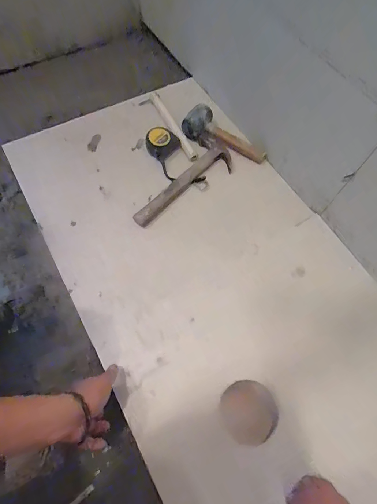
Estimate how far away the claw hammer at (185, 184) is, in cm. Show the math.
Edge pixels: (132, 217), (230, 155)
Actual size across the view ≈ 28.9 cm
Apparent size = √((230 - 132)² + (217 - 155)²) = 116 px
Focal length ≈ 290 px
Depth = focal length × actual size / apparent size = 290 × 28.9 / 116 = 72.2 cm
